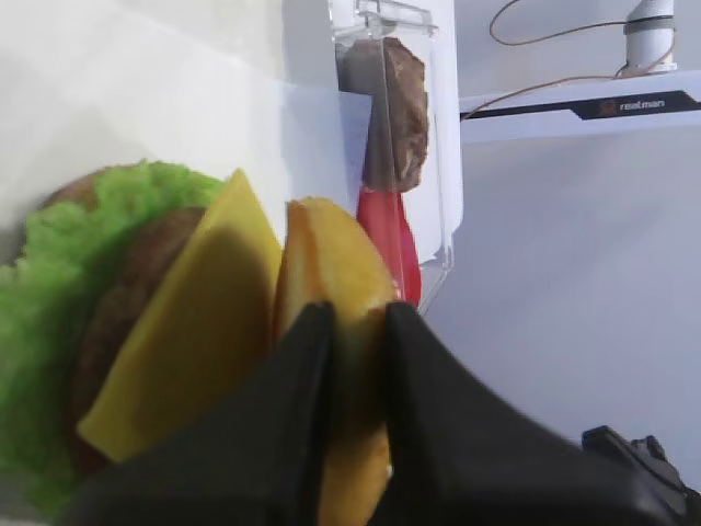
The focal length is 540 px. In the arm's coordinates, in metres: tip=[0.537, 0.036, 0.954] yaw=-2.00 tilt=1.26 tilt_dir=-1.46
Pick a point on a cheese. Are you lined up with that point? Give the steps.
Cheese: at (200, 336)
Where the gripper would land if it went straight down: (191, 358)
Offset right in the picture ~ 0.003 m
Offset up in the picture ~ 0.006 m
Picture right, in the arm's axes = (cos(yaw), sin(yaw)) = (cos(-2.00), sin(-2.00)) = (-0.416, -0.909)
Picture up, in the arm's axes = (-sin(yaw), cos(yaw)) = (0.909, -0.416)
Move = offset right * picture right + offset up * picture up = 0.003 * (-0.416, -0.909) + 0.006 * (0.909, -0.416) = (0.004, -0.005) m
Goal = tip + move = (0.537, 0.036) + (0.004, -0.005) = (0.541, 0.031) m
Distance to move = sqrt(0.004**2 + (-0.005)**2) = 0.006 m
Lined up (within 0.02 m)? 0.006 < 0.02, so yes
